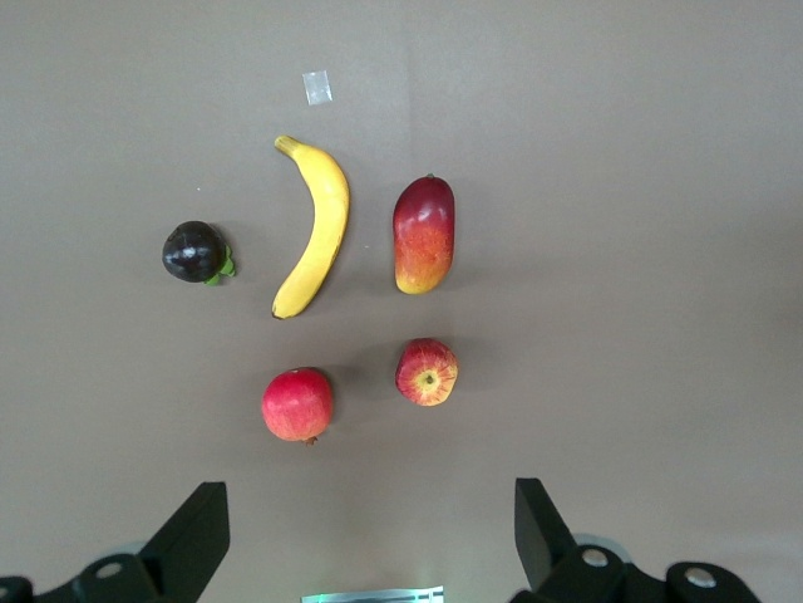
**Is the apple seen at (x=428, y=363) over 4 centimeters across? Return a boolean.**
true

**For a robot that picked up the evenly red round fruit seen at (x=296, y=401), which way would it carry it to reach the apple, left or right in the frame?**
right

**In the image, to move the apple to the long yellow banana, is the direction down or up?**
up

**how far and which way, in camera directions (left/right, up/down, forward/back), is the long yellow banana seen at (x=321, y=172) from the evenly red round fruit seen at (x=296, y=401)? I need it in centimetres.**
right 3.2 centimeters, up 23.4 centimeters and back 3.0 centimeters

**Is the evenly red round fruit seen at (x=296, y=401) wider than a width of 20 centimeters? Return a boolean.**
false

